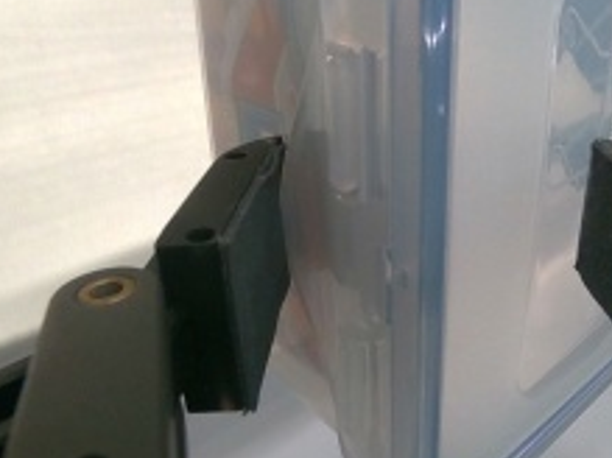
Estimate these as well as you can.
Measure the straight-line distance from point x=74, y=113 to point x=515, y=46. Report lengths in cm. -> 37.6 cm
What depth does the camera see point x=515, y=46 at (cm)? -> 9.2 cm
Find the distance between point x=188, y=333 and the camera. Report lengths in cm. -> 8.3 cm
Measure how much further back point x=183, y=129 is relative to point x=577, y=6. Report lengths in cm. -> 34.2 cm
